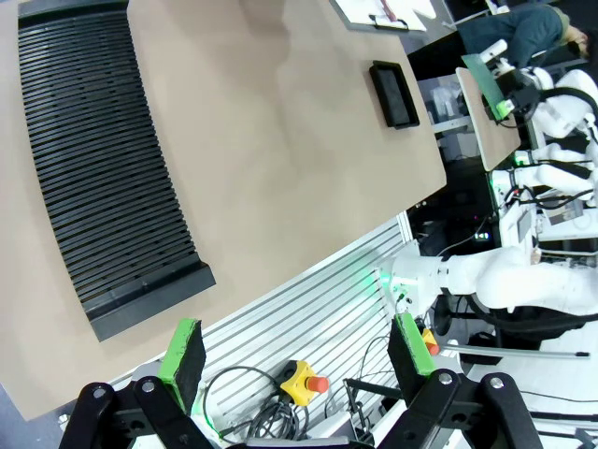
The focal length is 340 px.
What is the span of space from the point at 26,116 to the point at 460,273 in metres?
1.010

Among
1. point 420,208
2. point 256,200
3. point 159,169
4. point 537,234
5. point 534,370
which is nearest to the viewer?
point 159,169

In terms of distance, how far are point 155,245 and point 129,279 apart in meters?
0.058

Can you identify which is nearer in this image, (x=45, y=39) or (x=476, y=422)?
(x=476, y=422)

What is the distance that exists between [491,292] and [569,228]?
3916 mm

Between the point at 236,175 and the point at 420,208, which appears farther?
the point at 420,208

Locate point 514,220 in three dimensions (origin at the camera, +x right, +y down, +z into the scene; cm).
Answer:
(142.6, -6.1, 192.9)

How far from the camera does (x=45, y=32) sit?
324 millimetres

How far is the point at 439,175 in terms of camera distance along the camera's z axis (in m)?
0.994

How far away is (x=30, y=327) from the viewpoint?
1.044 feet

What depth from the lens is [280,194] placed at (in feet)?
1.960

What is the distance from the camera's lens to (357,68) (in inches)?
30.59

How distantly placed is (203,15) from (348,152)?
415mm

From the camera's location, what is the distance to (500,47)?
0.511 m

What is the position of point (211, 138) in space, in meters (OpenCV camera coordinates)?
(-0.139, -0.145, 0.518)

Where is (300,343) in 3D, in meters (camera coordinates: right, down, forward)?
(0.004, 0.274, 0.785)

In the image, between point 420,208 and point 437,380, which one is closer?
point 437,380

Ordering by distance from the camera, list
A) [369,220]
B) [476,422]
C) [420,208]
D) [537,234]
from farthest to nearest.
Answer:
1. [537,234]
2. [420,208]
3. [369,220]
4. [476,422]

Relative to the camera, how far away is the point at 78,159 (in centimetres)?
36.8

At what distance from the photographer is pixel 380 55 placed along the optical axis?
2.802 feet

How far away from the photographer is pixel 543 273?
26.87 inches

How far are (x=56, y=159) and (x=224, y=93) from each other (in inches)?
11.77

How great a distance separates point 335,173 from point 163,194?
0.371 metres
